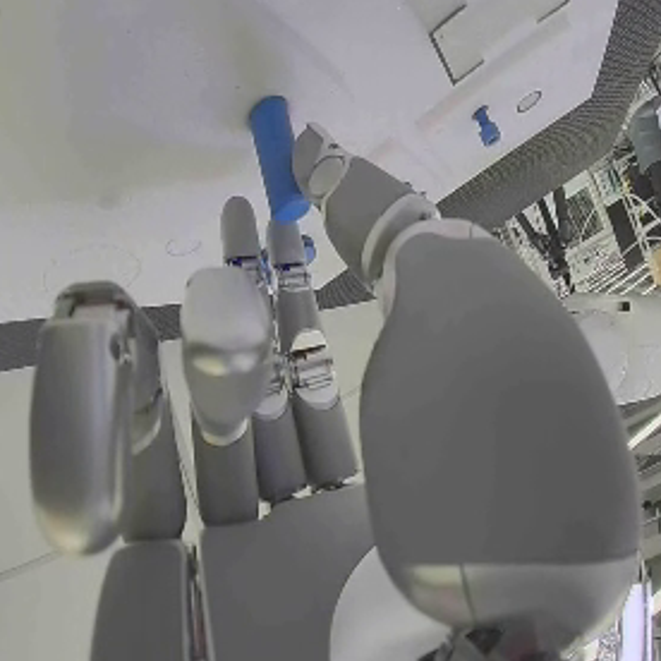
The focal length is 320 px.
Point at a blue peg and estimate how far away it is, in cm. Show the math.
Position in the image: (276, 156)
Edges: (265, 99), (290, 221)
Size in pixels = √((290 - 265)² + (221 - 99)²) = 125 px
True size ≈ 4.2 cm
Distance from the camera = focal length × true size / size in pixels = 320 × 4.2 / 125 = 10.8 cm
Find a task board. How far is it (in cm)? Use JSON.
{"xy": [113, 37], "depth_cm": 6.7}
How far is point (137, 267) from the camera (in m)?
0.179
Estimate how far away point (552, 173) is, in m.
0.476
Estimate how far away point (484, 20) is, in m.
0.111
